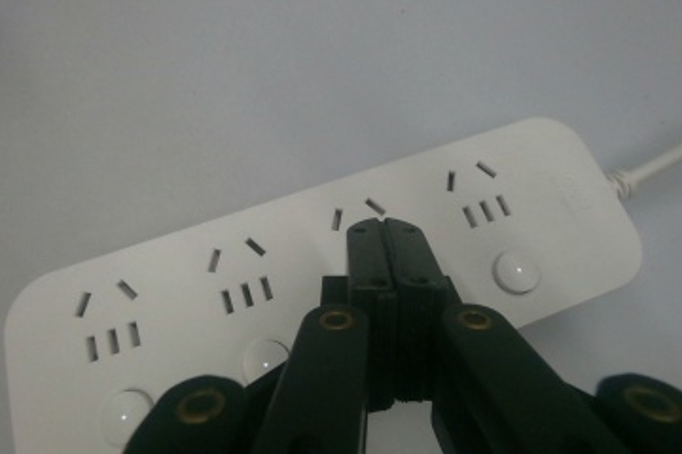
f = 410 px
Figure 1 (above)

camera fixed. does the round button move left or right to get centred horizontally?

left

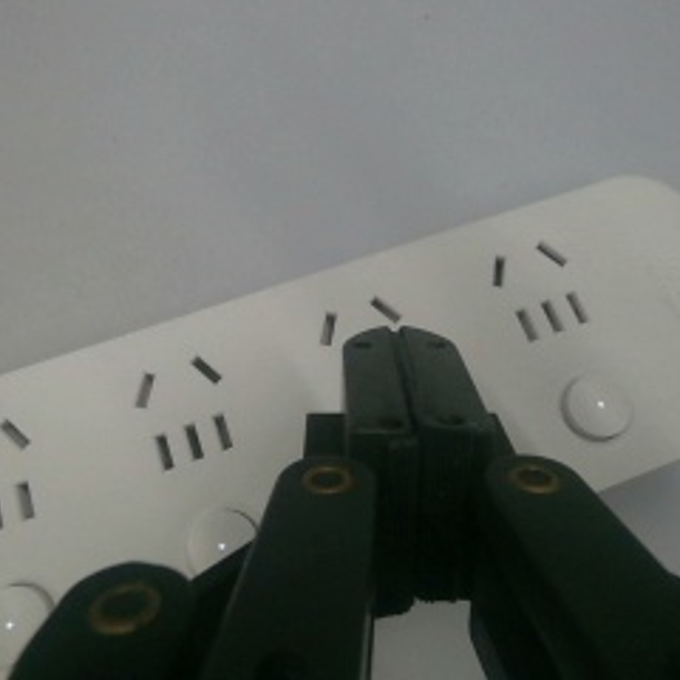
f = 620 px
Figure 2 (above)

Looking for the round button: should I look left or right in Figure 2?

right

